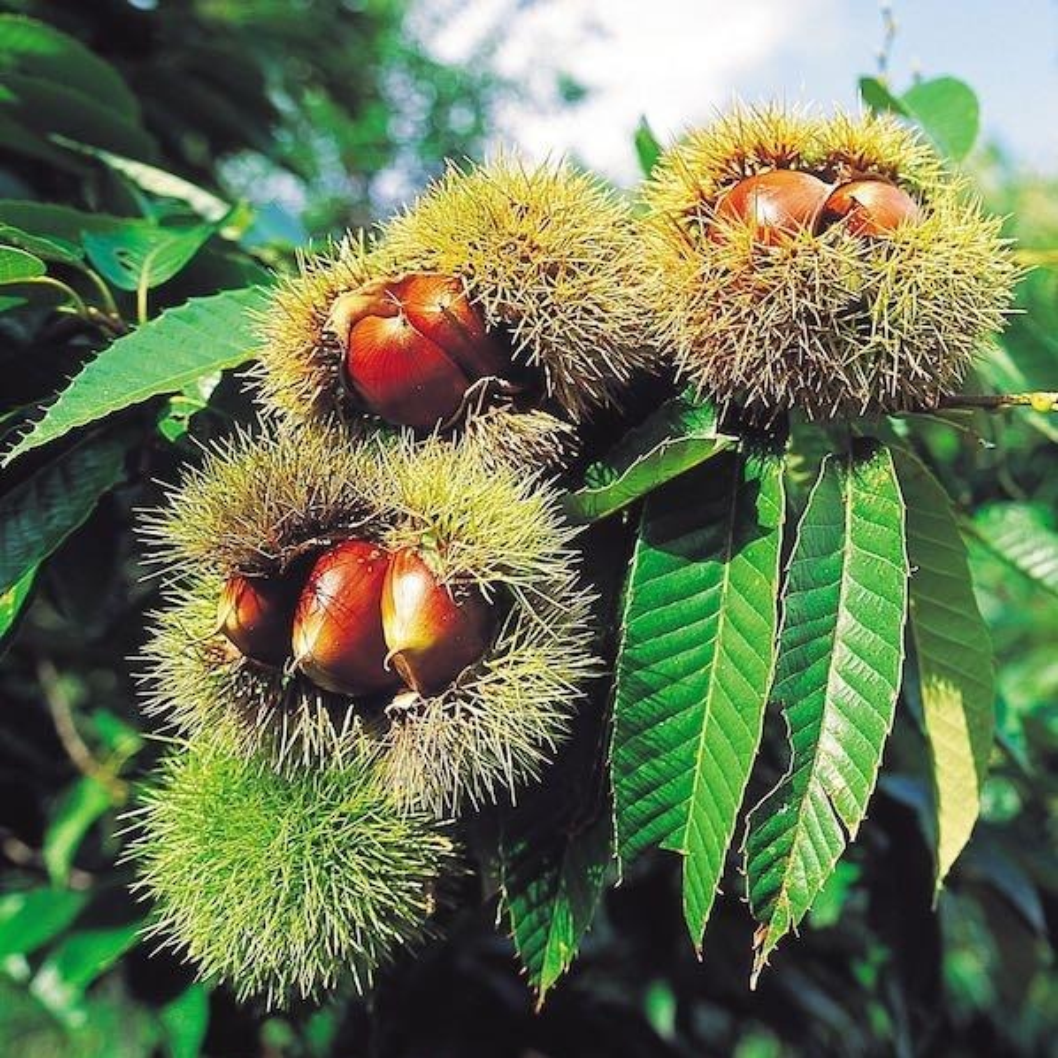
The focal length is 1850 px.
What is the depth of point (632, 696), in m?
0.34
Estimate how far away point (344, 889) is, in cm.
33.9
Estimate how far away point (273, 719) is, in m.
0.34
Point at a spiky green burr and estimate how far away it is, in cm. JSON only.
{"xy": [816, 276], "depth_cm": 33.4}
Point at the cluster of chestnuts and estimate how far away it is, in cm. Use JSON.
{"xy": [360, 621], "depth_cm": 33.3}
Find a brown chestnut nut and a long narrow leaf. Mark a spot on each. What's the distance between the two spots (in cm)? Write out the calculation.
Brown chestnut nut: at (413, 347), depth ~ 34.7 cm
Long narrow leaf: at (832, 687), depth ~ 34.1 cm
Offset in the image plane ~ 10.0 cm
Depth offset = 34.7 - 34.1 = 0.6 cm
Total distance = sqrt(offset in the image plane**2 + depth offset**2) = sqrt(10.0**2 + 0.6**2) = 10.0 cm
